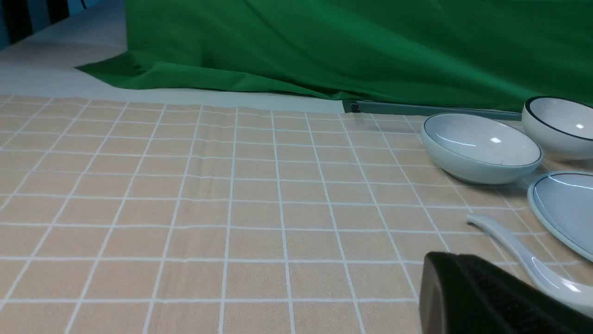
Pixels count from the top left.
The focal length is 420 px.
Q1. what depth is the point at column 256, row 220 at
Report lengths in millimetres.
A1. 373 millimetres.

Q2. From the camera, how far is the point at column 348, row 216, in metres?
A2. Looks like 0.390 metres.

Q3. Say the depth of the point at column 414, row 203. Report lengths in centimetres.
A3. Maybe 42.0 centimetres.

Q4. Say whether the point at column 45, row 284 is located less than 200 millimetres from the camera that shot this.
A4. Nope.

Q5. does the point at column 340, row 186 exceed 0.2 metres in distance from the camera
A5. Yep.

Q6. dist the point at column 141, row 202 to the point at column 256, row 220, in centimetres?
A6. ~10.6 centimetres

